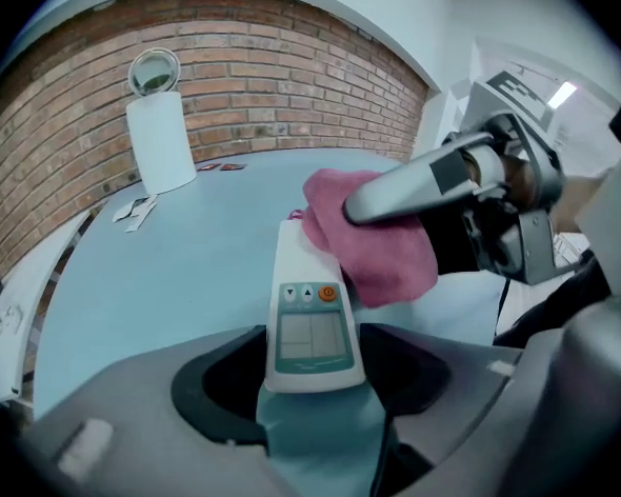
The actual distance between the soft pink cloth at x=383, y=258 and the surface at x=260, y=169 is close to 400 millimetres.
The depth at the surface at x=398, y=313 is 119 millimetres.
Measured from the camera, the white handheld remote control at x=309, y=321 is 91 millimetres away.
Depth-wise, of the surface at x=413, y=154 and the surface at x=437, y=322, the nearer is the surface at x=437, y=322.
